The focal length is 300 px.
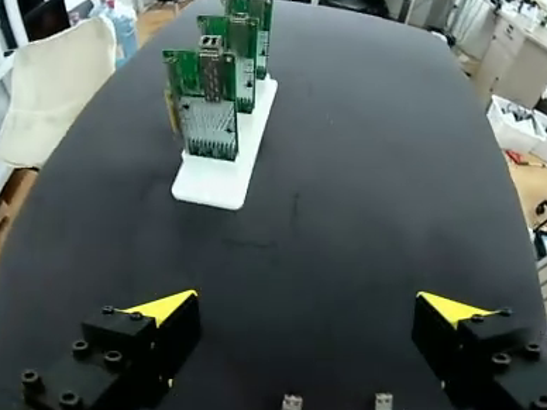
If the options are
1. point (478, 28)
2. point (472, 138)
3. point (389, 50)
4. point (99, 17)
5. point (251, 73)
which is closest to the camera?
point (251, 73)

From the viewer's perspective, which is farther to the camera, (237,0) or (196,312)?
(237,0)

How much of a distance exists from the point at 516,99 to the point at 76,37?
8.390 ft

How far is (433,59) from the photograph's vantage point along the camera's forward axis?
53.5 cm

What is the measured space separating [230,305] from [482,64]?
2.331 m

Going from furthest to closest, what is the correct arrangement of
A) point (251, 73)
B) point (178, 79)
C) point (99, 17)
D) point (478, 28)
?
1. point (478, 28)
2. point (99, 17)
3. point (251, 73)
4. point (178, 79)

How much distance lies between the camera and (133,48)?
168.3 centimetres

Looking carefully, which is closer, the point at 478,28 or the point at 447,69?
the point at 447,69

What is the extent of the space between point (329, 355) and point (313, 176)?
0.639 ft

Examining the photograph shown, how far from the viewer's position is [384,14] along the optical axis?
2.186 metres

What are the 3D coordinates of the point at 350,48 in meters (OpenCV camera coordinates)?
(0.147, -0.310, 0.515)

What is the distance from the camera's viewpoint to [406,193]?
329 mm

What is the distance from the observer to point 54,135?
91.9 cm

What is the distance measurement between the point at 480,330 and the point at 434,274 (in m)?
0.243

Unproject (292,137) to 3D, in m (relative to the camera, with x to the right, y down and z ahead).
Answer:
(0.023, -0.085, 0.368)

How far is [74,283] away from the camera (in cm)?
24.6

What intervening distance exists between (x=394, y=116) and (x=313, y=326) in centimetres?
32.6

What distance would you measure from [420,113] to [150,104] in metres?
0.420

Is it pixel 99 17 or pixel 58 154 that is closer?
pixel 58 154

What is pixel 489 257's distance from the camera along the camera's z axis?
11.15 inches

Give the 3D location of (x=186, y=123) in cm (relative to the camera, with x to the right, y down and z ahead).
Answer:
(-8.2, -7.5, 26.3)

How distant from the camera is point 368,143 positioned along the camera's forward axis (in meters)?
0.371

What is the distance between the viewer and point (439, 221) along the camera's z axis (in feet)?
1.015
